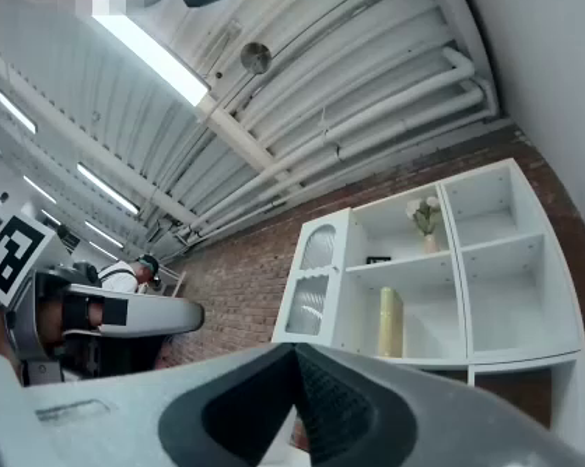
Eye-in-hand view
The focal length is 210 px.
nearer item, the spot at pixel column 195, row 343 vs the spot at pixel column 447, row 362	The spot at pixel column 447, row 362.
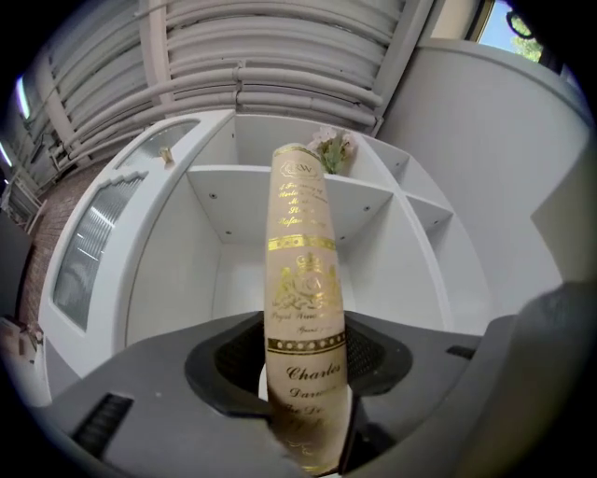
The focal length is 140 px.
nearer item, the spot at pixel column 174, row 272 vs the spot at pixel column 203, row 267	The spot at pixel column 174, row 272.
